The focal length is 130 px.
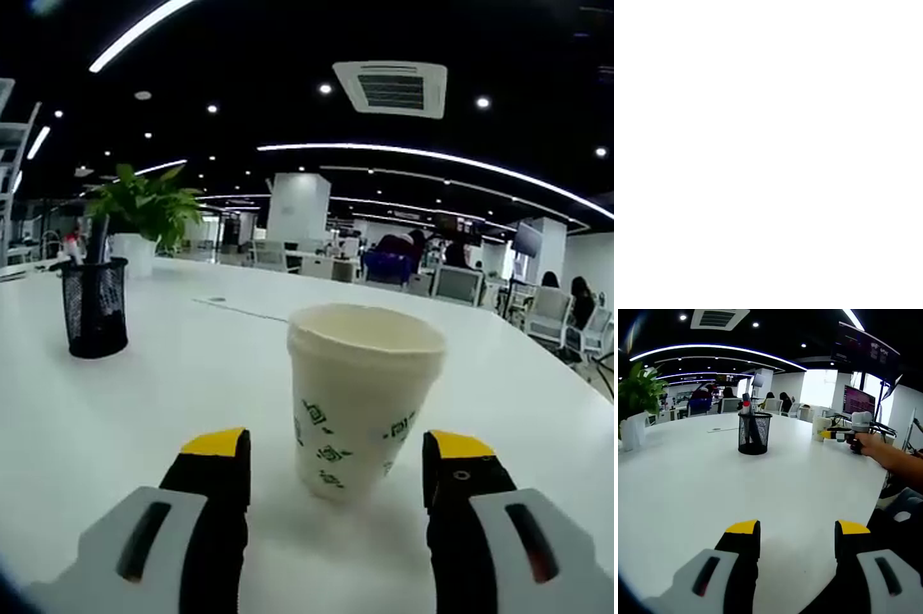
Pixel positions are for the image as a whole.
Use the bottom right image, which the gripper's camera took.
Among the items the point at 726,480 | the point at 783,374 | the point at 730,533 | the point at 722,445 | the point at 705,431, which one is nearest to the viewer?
the point at 730,533

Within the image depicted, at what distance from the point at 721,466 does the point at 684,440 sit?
271mm

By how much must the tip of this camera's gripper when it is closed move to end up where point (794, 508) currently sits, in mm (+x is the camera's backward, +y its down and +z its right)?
(-61, 15, 14)

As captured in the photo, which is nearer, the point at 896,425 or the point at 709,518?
the point at 709,518

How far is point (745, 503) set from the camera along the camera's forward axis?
0.617 ft

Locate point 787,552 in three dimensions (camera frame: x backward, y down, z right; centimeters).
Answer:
(-11.9, 9.7, 1.4)

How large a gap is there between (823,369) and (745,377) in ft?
12.21

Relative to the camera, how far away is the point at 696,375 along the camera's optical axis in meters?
4.75

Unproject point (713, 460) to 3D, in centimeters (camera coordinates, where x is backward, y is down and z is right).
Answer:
(-30.3, -0.4, -13.7)

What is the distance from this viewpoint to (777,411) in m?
3.40

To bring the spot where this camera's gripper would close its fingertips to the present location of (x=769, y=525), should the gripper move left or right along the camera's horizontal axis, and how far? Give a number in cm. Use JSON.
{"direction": "left", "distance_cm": 2.3}

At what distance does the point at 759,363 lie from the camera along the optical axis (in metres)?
4.75

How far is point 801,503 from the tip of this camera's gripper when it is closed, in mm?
77

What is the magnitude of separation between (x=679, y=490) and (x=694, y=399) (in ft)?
8.35

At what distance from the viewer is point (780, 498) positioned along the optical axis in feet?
0.66

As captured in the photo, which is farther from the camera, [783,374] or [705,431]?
[783,374]

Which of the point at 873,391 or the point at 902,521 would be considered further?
the point at 873,391

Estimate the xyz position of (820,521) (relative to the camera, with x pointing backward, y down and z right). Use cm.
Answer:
(-16.0, 8.2, 6.5)

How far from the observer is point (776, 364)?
4.96 metres

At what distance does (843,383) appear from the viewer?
3.79m

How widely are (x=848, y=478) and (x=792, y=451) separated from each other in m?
0.18

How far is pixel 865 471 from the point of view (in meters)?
0.31

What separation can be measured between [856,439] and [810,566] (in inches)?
17.19

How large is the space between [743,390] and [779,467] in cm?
664.2

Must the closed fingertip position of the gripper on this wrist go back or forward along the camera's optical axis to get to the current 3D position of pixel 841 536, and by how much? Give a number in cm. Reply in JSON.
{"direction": "back", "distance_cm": 4.7}

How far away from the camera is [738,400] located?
2.59 meters

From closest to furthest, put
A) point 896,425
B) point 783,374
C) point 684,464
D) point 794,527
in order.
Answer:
point 794,527 → point 684,464 → point 896,425 → point 783,374
